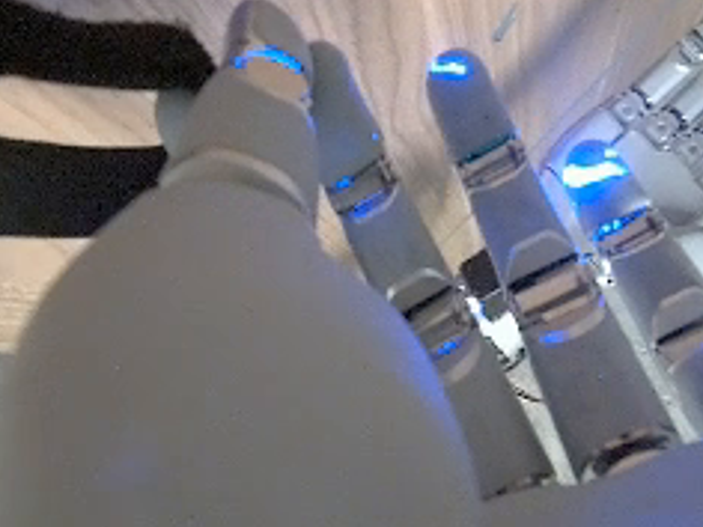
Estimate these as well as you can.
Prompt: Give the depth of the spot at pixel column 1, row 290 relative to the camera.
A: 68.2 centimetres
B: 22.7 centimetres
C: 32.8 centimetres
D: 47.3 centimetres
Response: B: 22.7 centimetres

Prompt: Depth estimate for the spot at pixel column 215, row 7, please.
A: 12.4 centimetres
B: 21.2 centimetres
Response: B: 21.2 centimetres

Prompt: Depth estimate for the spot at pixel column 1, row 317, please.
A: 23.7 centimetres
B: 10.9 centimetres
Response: A: 23.7 centimetres

